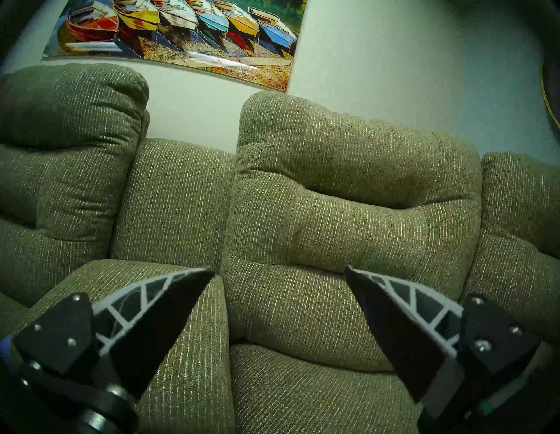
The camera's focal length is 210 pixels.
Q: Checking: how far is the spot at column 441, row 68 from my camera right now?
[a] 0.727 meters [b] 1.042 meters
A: [b] 1.042 meters
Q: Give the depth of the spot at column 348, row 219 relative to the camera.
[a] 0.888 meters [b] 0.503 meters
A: [b] 0.503 meters
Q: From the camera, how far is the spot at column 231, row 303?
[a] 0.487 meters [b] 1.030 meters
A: [a] 0.487 meters
